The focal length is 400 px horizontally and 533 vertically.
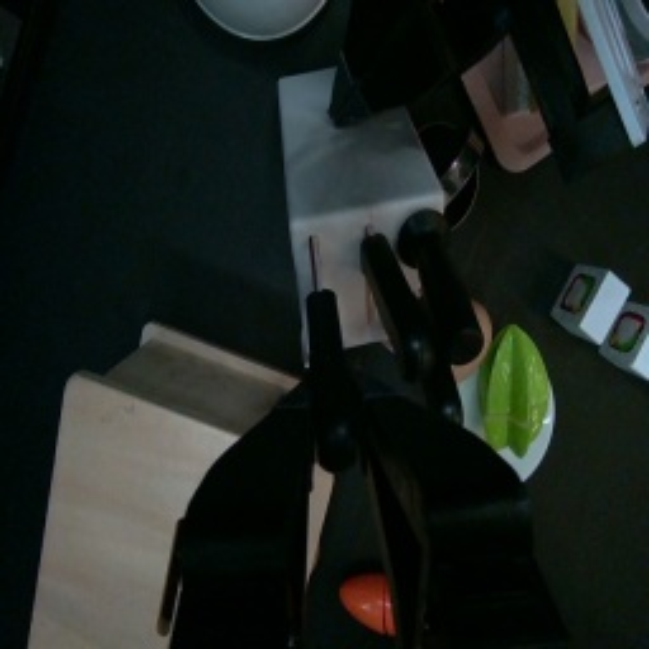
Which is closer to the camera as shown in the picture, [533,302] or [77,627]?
[77,627]

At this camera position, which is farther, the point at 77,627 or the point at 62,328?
the point at 62,328

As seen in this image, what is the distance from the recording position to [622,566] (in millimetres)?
361

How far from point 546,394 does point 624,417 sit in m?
0.106

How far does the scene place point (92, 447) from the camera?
0.215 meters

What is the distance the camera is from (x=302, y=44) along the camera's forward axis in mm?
287

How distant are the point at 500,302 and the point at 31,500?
41.7 cm

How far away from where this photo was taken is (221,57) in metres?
0.287

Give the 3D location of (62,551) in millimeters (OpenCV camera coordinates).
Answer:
(-150, 96, 224)

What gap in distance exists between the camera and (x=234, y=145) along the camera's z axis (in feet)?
0.975

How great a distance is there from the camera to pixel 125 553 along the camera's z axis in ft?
0.740

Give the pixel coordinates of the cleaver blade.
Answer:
[353, 166]

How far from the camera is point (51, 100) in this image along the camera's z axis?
289 mm

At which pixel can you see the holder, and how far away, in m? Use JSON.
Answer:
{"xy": [112, 498], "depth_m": 0.220}

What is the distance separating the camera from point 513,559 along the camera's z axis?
0.072m

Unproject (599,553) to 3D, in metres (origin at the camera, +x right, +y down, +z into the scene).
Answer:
(0.250, 0.155, 0.359)

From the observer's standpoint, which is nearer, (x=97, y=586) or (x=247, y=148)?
(x=97, y=586)

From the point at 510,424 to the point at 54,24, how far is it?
15.66 inches

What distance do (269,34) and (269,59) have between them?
1.6 cm
